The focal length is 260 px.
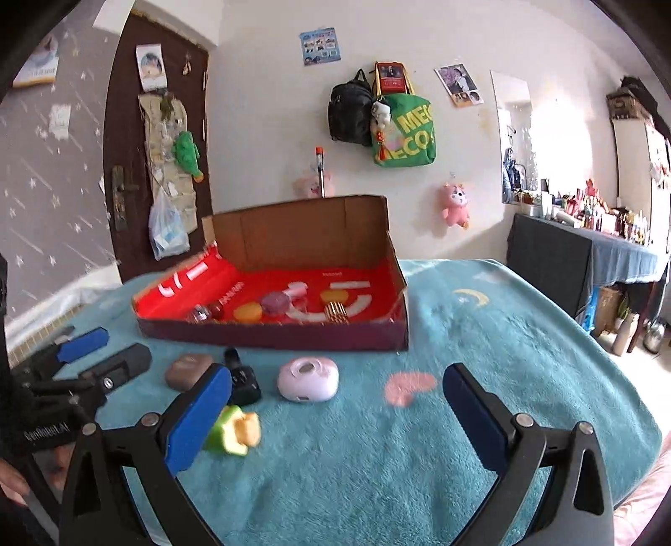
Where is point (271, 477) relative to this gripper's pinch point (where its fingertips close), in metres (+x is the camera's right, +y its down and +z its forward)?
(-0.043, 0.085, 0.003)

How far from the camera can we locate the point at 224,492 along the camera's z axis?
11.7cm

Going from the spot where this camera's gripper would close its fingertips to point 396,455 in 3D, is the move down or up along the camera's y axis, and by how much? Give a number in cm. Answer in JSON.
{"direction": "down", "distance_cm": 7.4}

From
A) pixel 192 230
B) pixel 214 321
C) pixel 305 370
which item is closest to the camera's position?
pixel 305 370

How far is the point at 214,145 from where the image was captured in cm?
124.6

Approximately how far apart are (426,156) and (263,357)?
47.81 inches

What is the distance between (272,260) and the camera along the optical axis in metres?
0.50

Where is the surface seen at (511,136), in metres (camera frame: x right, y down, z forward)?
(1.049, -0.927, 1.057)

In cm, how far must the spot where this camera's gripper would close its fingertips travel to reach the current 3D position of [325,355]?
13.3

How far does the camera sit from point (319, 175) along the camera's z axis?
118.5 centimetres

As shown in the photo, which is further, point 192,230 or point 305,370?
point 192,230

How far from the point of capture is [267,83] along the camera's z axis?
1.08 meters

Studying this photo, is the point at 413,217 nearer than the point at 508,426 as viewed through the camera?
No

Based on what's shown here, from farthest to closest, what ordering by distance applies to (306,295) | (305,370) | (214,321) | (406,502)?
(306,295), (214,321), (305,370), (406,502)

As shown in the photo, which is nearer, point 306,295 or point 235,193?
point 306,295

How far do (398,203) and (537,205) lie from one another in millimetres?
870

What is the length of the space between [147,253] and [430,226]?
4.696ft

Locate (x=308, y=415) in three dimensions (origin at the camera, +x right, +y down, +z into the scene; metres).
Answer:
(-0.022, 0.097, 0.186)

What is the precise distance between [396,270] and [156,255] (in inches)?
40.52

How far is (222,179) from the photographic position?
133.1cm

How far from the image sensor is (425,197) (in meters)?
1.28

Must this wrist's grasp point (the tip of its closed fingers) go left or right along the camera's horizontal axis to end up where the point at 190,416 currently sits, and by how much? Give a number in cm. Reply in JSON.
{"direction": "left", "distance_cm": 5.0}

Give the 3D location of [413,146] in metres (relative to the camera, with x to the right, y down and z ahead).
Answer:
(0.369, -0.691, 1.046)

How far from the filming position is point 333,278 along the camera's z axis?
460mm

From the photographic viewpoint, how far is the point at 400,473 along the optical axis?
13.1cm

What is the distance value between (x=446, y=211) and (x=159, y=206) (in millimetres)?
1396

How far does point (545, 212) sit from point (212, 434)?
66.71 inches
